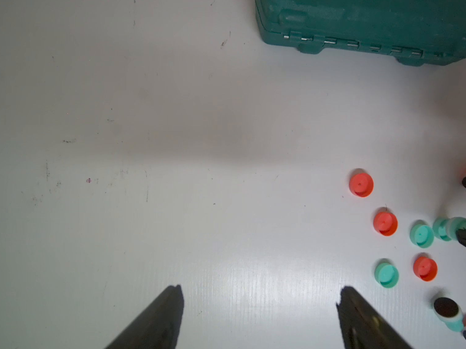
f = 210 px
From the tool case near column 418, row 29, which vertical direction in the image leads to the red cap near column 361, row 182? Say up or down. -> down
Is the end effector positioned to the left of the tool case near column 418, row 29? (yes/no) -> yes
Along the horizontal axis, is the red cap near column 361, row 182 right of the end effector? (yes/no) -> yes
